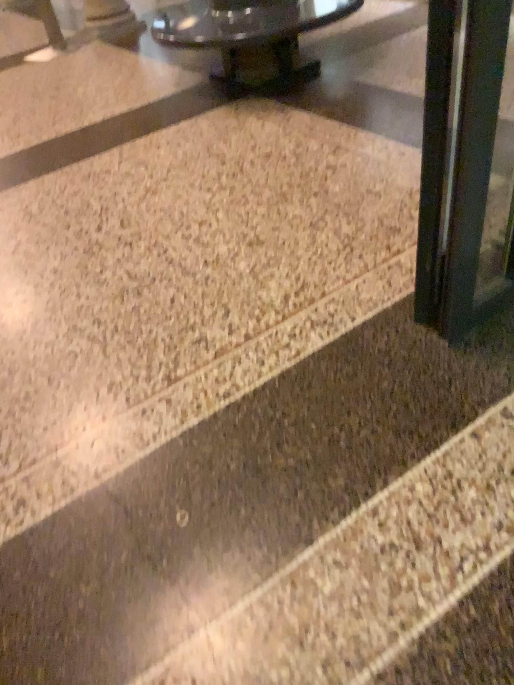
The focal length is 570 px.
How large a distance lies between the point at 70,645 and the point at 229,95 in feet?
11.4

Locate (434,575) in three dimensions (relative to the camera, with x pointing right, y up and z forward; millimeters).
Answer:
(385, -505, 1243)

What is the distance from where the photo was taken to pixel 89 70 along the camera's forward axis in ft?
15.4

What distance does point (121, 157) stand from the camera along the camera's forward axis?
10.8 ft

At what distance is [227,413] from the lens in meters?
1.69

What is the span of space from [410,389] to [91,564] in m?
0.97

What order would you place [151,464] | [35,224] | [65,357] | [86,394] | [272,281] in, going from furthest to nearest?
[35,224], [272,281], [65,357], [86,394], [151,464]

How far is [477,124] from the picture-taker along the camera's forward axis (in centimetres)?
131

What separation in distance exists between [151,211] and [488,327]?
5.46 feet

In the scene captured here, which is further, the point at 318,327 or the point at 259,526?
the point at 318,327

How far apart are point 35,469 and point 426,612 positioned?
110 cm

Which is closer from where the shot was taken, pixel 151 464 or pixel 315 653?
pixel 315 653

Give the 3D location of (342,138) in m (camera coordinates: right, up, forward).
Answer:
(0.46, 1.09, 3.04)

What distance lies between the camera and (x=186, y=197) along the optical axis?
2.76 meters

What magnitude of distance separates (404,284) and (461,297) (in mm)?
411

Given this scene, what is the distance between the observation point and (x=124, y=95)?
13.6 ft

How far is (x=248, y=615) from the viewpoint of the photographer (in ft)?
4.06

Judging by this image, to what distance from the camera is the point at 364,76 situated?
12.4ft

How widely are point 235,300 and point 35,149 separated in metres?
2.26

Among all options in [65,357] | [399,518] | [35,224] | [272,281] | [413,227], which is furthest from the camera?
[35,224]

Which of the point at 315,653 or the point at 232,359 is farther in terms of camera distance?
the point at 232,359

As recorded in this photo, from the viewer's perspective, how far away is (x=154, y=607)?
1.28 m

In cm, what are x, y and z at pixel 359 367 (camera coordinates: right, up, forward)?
(31, -8, 175)
